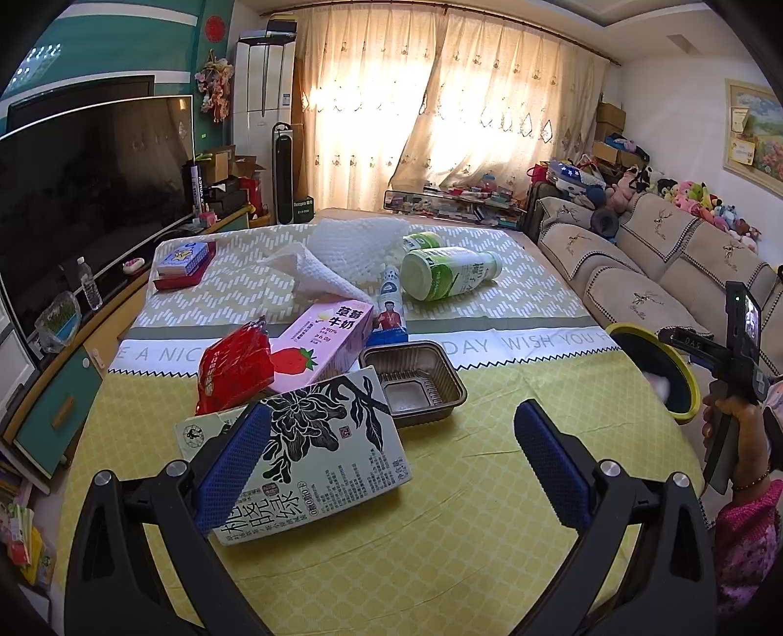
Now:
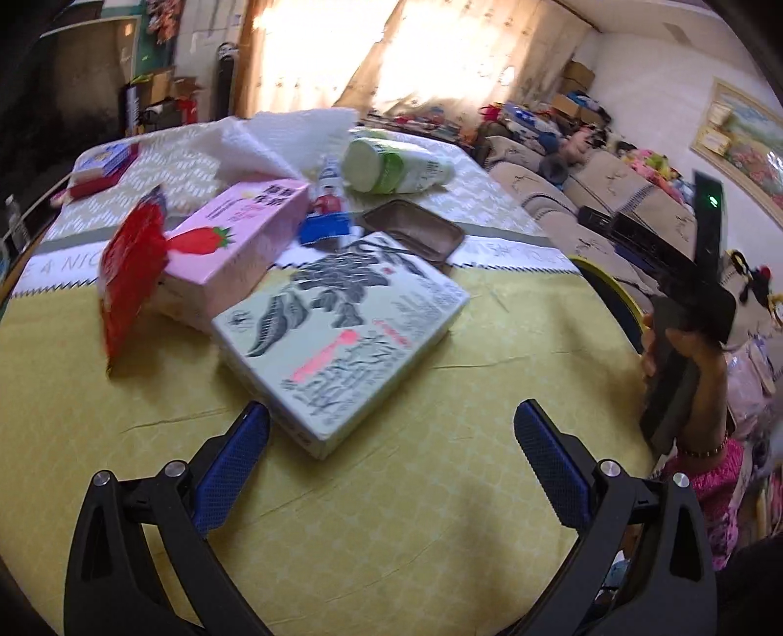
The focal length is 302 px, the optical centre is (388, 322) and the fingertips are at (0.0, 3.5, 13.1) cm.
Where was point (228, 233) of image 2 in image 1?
[312, 355]
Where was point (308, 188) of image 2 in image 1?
[372, 308]
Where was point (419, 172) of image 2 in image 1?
[467, 276]
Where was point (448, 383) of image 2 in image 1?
[482, 467]
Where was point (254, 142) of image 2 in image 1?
[324, 270]
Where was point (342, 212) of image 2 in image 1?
[402, 326]
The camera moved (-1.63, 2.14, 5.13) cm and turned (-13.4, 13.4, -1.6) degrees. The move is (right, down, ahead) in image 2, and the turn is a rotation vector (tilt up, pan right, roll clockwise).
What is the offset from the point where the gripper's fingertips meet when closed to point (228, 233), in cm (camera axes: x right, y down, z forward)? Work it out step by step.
Match in image 1: (312, 355)
Lens distortion: too large to triangulate
Depth by eye ≈ 13.9 cm
Right of the camera ≈ -8.5 cm
Down from the camera ≈ -4.8 cm
Offset = (right, down, depth) − fingertips = (-8.5, -4.8, 13.9) − (0.0, 3.5, 13.1) = (-8.5, -8.3, 0.8) cm
Between the fingers? no
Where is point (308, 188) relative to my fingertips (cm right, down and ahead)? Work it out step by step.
Match in image 1: (372, 308)
Lens distortion: too large to triangulate
Depth by eye ≈ 19.3 cm
Right of the camera ≈ -5.7 cm
Down from the camera ≈ -9.5 cm
Offset = (right, down, depth) − fingertips = (-5.7, -9.5, 19.3) − (0.0, 3.5, 13.1) = (-5.7, -13.0, 6.2) cm
Between the fingers? no
